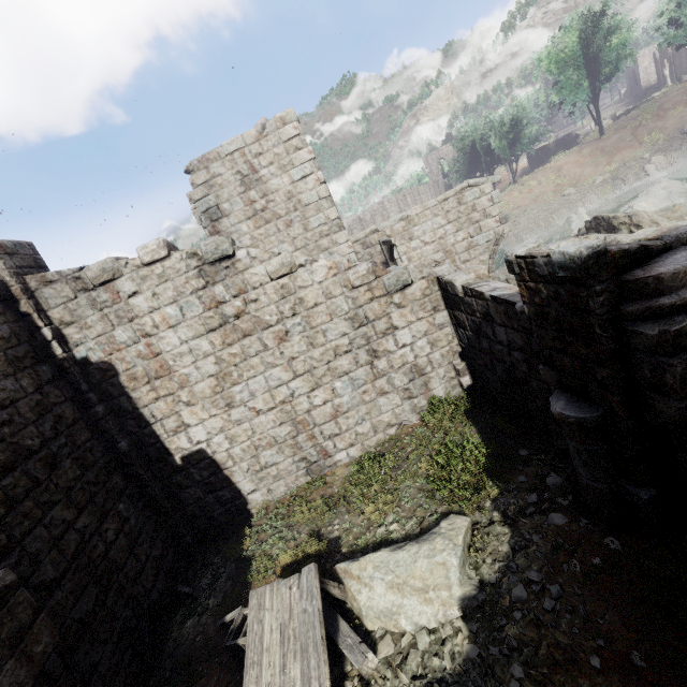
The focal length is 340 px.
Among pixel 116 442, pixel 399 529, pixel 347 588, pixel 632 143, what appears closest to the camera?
pixel 347 588

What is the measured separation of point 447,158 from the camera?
60.3 m

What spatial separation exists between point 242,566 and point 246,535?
96 centimetres

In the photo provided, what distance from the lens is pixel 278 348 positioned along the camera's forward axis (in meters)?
8.38

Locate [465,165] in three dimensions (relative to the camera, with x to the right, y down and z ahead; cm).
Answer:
(1709, -2492, 4819)

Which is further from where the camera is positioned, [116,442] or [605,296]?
[116,442]

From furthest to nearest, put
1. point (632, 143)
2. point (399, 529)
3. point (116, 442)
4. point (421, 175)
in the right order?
point (421, 175), point (632, 143), point (116, 442), point (399, 529)

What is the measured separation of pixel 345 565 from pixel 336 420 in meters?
3.64

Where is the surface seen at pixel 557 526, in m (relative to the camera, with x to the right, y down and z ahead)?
(3.15, 2.70, 5.06)

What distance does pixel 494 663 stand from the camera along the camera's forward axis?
13.2 feet

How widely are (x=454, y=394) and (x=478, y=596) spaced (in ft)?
17.2

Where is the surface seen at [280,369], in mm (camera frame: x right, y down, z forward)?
(-1551, 650, 8484)

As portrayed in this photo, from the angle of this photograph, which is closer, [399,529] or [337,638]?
[337,638]

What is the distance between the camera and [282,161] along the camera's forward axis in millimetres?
11766

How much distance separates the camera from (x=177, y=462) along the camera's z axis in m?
8.63

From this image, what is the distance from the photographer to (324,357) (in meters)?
8.59

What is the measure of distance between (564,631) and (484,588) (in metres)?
1.00

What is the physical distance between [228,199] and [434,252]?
26.2ft

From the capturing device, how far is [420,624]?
4.75 meters

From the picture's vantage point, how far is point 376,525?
22.1 feet

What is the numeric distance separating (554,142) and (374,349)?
56.2m

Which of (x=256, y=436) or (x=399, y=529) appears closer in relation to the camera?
(x=399, y=529)

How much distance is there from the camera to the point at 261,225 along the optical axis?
40.5 feet
